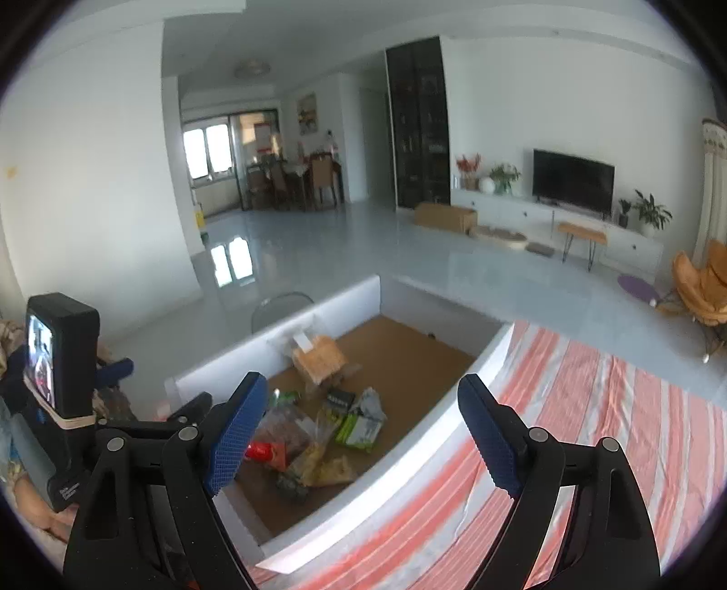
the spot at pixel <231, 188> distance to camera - 4.46 meters.
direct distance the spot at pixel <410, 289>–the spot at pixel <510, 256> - 2.11 meters.
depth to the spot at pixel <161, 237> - 1.91 meters.
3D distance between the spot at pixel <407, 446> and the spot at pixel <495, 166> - 3.01 meters.
